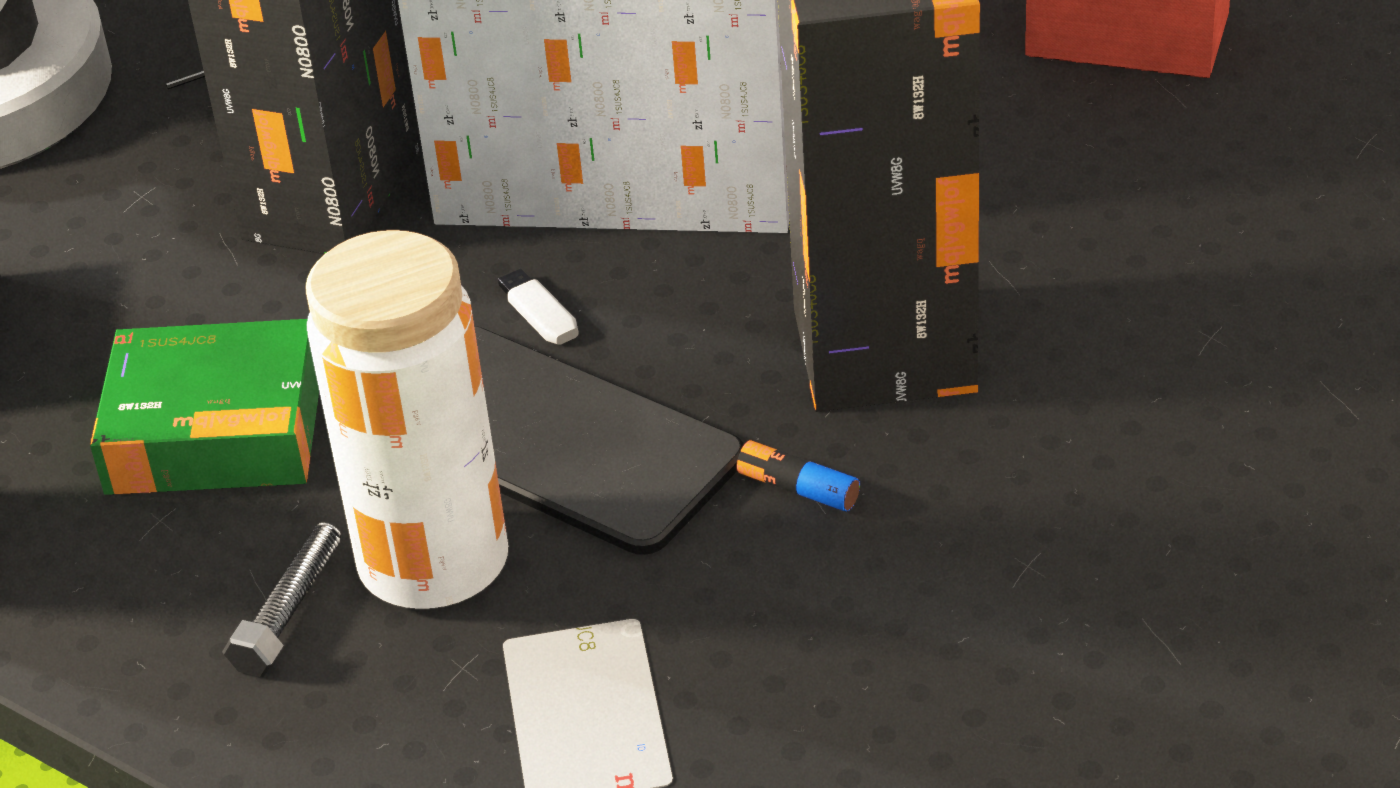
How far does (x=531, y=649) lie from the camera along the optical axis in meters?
1.066

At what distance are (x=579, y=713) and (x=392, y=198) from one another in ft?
1.118

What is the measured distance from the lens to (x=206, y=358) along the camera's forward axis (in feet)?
3.820

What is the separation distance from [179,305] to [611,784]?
35.4 cm

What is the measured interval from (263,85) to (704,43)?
0.637 ft

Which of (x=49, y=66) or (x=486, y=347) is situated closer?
(x=486, y=347)

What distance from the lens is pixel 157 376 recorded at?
1.158 meters

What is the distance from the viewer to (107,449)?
3.708 ft

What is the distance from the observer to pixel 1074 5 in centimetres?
131.0

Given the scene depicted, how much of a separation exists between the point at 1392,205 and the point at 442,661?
0.483 m

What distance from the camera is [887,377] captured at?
45.24 inches

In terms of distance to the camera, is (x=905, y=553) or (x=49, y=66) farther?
(x=49, y=66)

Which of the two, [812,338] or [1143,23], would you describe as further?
[1143,23]

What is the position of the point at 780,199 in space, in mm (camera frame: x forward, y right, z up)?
(1236, 36, 87)

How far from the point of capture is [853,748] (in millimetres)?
1019

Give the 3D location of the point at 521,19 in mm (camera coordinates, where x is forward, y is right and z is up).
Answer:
(1187, -77, 162)

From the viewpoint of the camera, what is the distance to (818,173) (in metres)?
1.074

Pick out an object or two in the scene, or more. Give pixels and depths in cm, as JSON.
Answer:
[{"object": "battery", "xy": [798, 475], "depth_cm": 111.2}, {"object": "box", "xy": [883, 195], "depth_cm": 108.5}]
